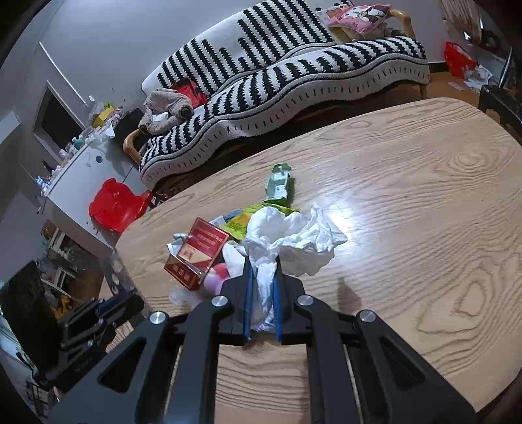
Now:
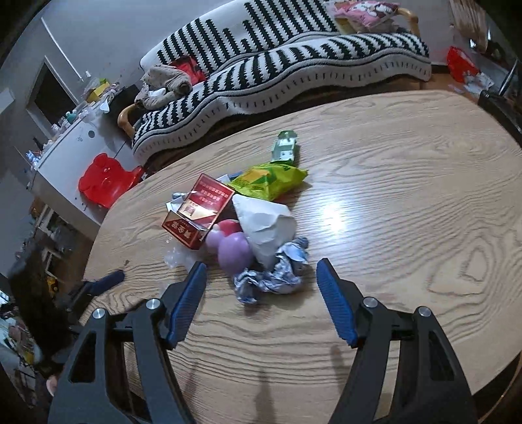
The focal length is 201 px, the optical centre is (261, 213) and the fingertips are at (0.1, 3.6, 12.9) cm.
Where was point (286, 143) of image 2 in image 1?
[280, 178]
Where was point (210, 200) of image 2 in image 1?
[207, 244]
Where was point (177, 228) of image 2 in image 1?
[177, 271]
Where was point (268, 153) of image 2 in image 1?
[263, 189]
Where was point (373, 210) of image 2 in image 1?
[365, 248]
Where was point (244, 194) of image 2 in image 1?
[238, 238]
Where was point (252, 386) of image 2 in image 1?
[249, 410]
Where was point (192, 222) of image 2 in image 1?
[191, 266]
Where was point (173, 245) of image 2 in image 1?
[176, 284]
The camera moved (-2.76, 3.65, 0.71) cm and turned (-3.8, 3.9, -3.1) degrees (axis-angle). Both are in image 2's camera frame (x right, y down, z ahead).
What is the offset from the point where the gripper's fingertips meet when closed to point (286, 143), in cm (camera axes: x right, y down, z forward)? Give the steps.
In image 1: (280, 178)
Lens distortion: too large to triangulate
Depth ≈ 30.1 cm
Right of the camera ≈ 3.8 cm
Down from the camera ≈ -11.0 cm
Offset = (right, down, depth) - fingertips = (3.8, -11.0, 30.1) - (0.1, 3.6, 12.9) = (3.7, -14.6, 17.2) cm
Would the fingertips close on that exact spot? no
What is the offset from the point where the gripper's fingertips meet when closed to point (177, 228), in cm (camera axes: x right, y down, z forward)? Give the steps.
In image 1: (177, 271)
Lens distortion: too large to triangulate
Depth ≈ 23.3 cm
Right of the camera ≈ -10.5 cm
Down from the camera ≈ 1.8 cm
Offset = (right, down, depth) - fingertips = (-10.5, 1.8, 23.3) - (0.1, 3.6, 12.9) = (-10.6, -1.8, 10.4) cm
Would the fingertips close on that exact spot? no
